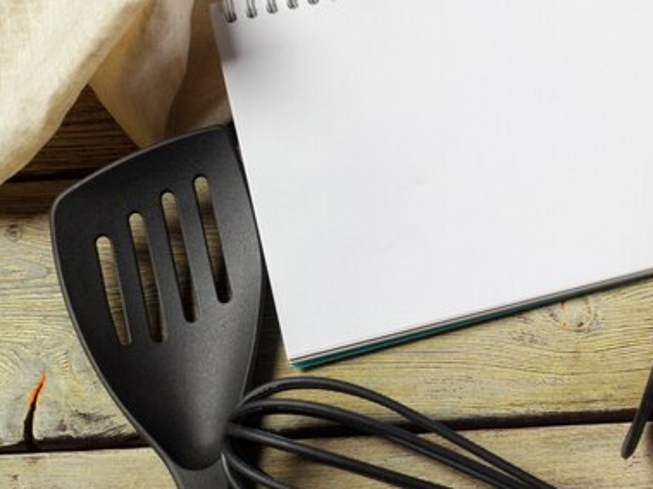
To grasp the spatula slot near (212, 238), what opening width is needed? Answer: About 6 mm.
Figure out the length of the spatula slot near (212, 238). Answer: 53 mm end to end.
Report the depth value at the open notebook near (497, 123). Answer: Around 718 mm.
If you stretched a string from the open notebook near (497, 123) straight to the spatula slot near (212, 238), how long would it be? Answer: Straight line: 125 mm.
